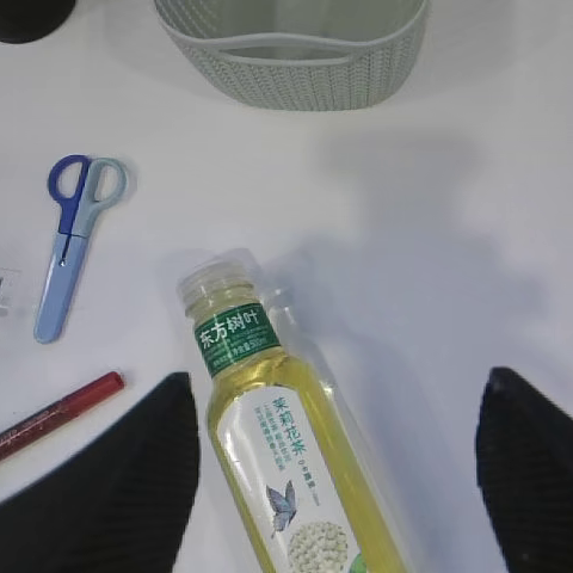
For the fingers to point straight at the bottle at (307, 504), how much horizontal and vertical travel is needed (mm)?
left: 11 / down: 138
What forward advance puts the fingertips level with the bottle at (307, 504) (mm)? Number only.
100
